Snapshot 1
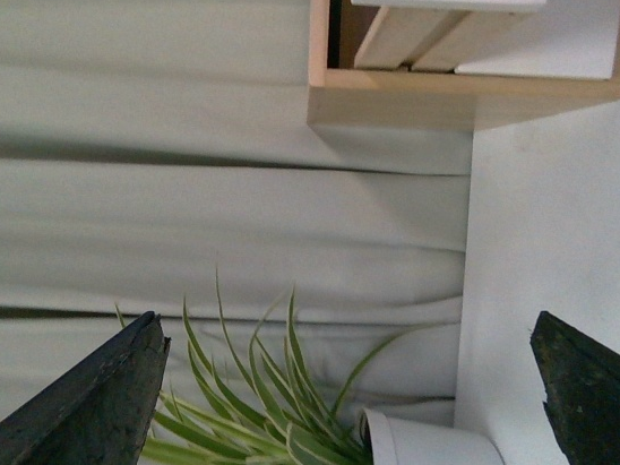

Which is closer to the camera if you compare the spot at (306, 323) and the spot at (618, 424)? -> spot at (618, 424)
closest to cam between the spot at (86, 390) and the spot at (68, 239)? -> spot at (86, 390)
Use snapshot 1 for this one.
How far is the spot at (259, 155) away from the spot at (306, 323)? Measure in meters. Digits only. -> 0.211
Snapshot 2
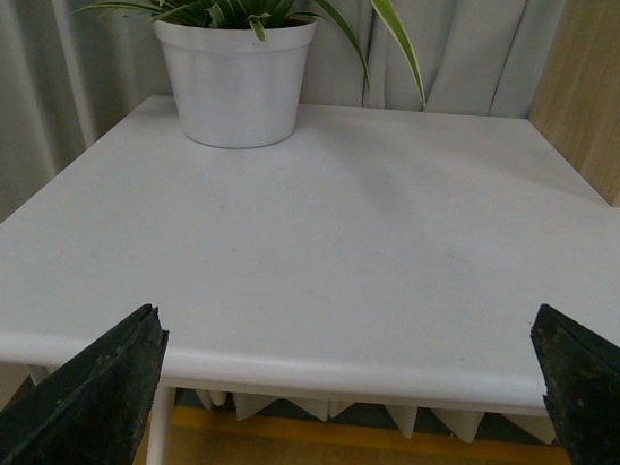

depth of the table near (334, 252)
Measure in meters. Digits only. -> 0.374
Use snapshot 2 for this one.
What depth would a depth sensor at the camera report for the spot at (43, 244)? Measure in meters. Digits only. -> 0.359
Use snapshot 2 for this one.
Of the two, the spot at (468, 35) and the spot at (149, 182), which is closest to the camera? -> spot at (149, 182)
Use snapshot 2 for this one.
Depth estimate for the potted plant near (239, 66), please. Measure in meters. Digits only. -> 0.459
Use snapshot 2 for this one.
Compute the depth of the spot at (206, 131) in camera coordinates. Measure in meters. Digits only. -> 0.518
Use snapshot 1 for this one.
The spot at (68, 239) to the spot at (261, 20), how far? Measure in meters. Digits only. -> 0.354
